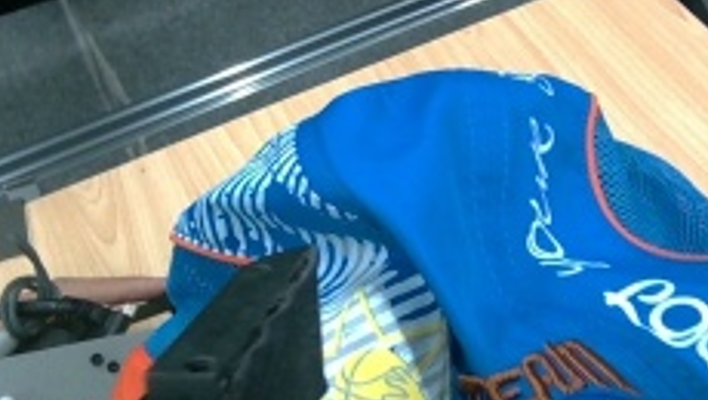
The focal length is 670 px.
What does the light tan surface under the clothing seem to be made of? Wood or wood laminate
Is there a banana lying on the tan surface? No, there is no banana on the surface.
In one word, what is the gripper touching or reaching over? Clothing
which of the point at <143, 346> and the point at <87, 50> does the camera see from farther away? The point at <87, 50>
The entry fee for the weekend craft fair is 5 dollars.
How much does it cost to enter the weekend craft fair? 5 dollars
